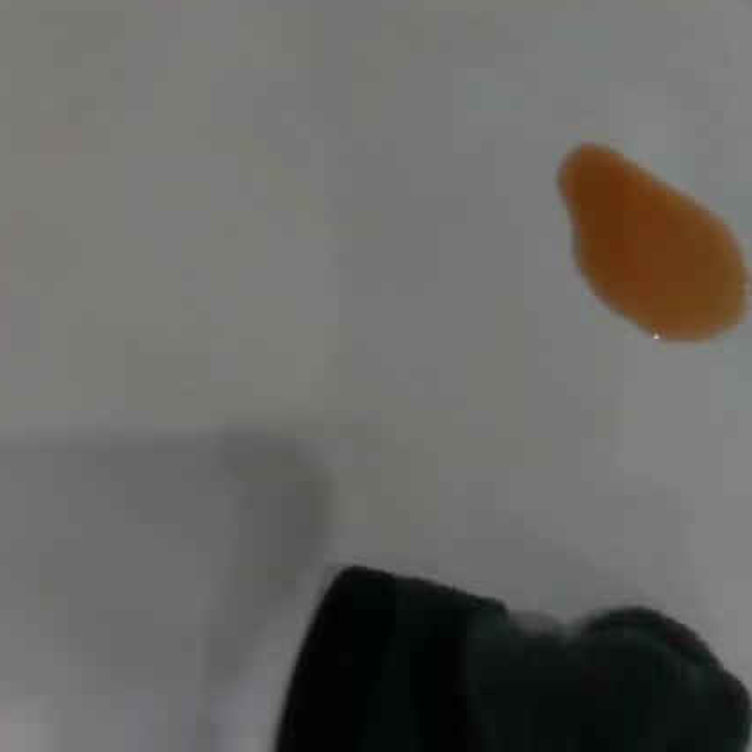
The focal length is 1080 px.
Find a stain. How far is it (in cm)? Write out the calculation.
Location: (653, 245)
Opposite edges: (560, 193), (744, 315)
Apparent size = sqrt((744 - 560)**2 + (315 - 193)**2) = 221 px
Real size ~ 4.7 cm
Depth = focal length * real size / apparent size = 1080 * 4.7 / 221 = 23.0 cm
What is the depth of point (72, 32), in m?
0.256
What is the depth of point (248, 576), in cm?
22.1
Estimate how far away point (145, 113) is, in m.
0.250
